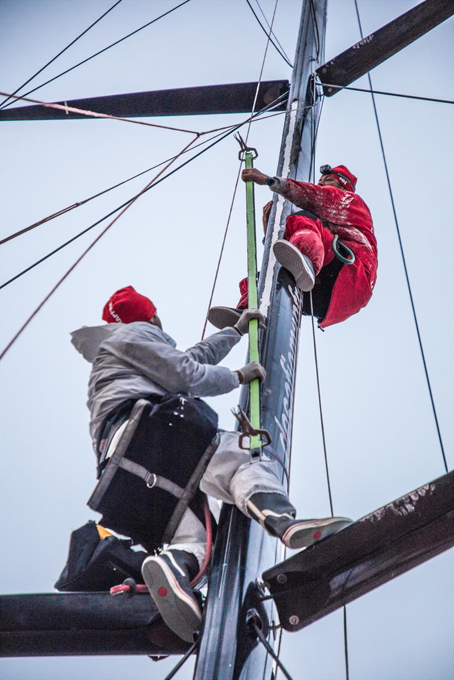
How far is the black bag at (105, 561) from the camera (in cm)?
589.8
